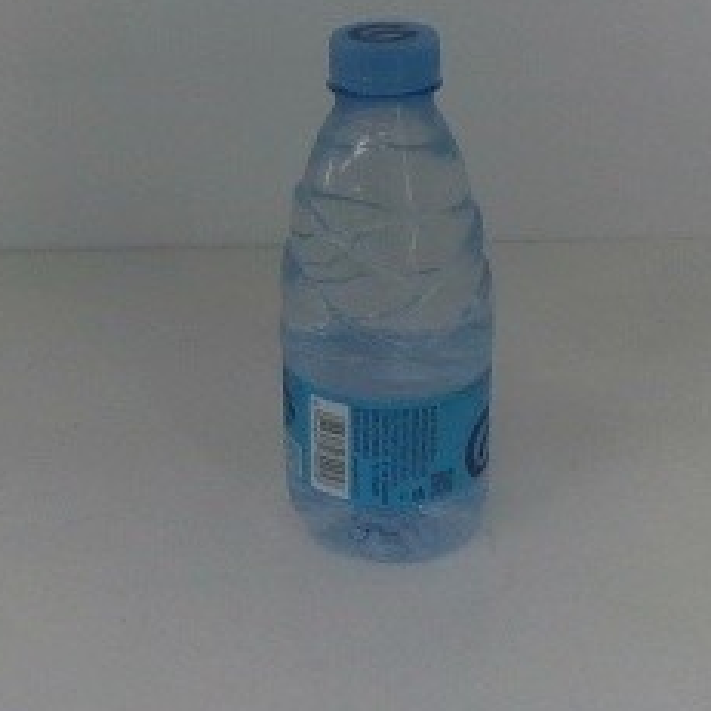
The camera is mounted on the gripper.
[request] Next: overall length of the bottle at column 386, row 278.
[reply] Roughly 0.161m
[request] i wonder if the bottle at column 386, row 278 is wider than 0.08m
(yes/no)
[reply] No
